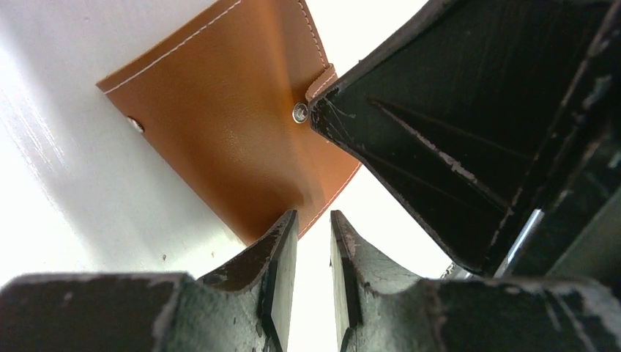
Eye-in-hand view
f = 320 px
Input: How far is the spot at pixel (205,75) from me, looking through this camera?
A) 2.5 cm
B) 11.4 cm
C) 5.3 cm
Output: B
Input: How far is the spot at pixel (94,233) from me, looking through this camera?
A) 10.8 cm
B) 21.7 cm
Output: A
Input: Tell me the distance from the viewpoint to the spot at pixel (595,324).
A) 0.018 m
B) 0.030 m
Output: B
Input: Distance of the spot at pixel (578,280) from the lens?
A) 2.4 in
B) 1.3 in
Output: B
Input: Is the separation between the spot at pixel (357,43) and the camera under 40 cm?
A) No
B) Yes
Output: B
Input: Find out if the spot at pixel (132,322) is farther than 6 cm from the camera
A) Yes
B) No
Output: B
